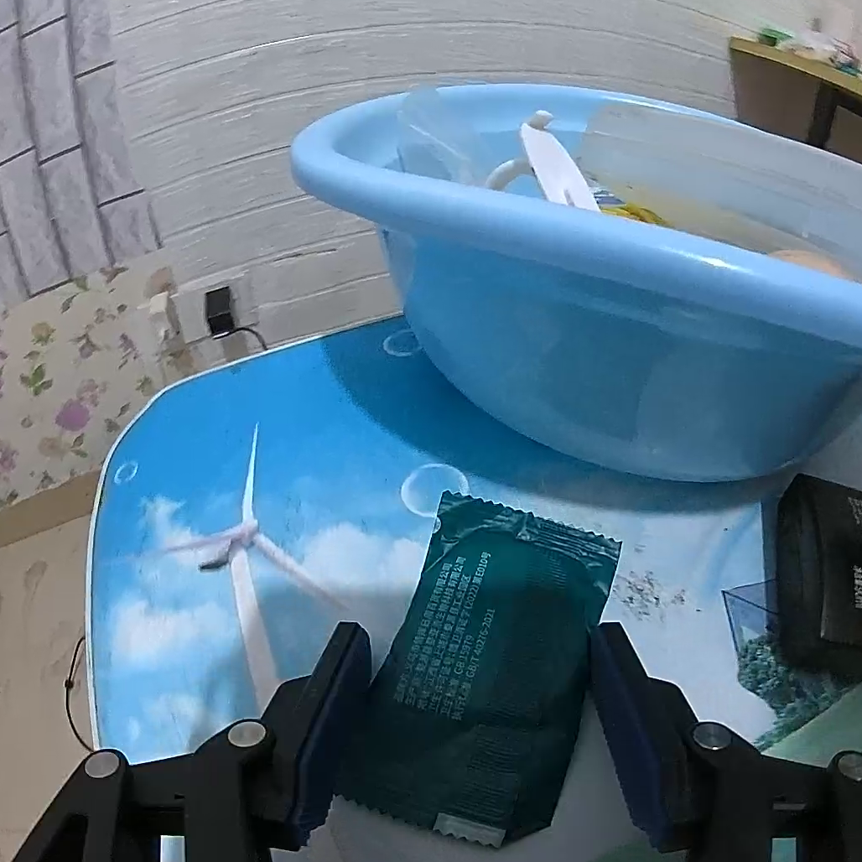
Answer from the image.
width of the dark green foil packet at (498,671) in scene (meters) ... 0.047
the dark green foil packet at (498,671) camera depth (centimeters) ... 11.4
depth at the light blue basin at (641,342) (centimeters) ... 9.8
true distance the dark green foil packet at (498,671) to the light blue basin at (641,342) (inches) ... 3.1
